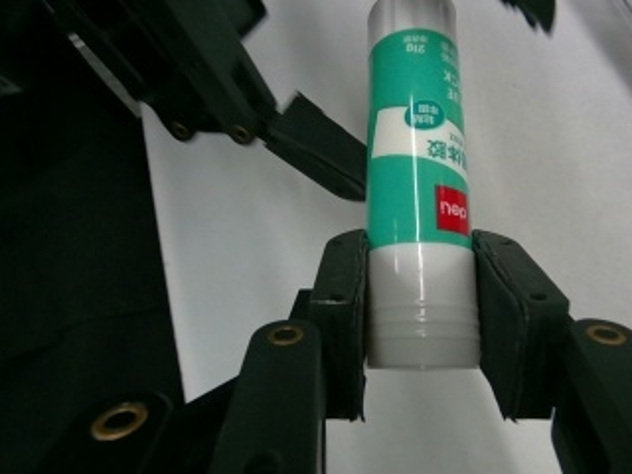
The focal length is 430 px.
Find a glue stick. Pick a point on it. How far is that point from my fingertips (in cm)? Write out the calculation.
Where the fingertips would meet: pixel (414, 261), depth: about 11.2 cm
Glue stick: pixel (423, 330), depth: about 7.5 cm
Ahead = object depth - fingertip depth = 7.5 - 11.2 = -3.7 cm
Right of the fingertips: about -0.1 cm
Down from the fingertips: about 1.0 cm
Total distance = sqrt(ahead^2 + right^2 + down^2) = sqrt((-3.7)^2 + (-0.1)^2 + 1.0^2) = 3.8 cm
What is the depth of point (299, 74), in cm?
21.8
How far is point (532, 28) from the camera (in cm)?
19.8
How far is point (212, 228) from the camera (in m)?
0.202
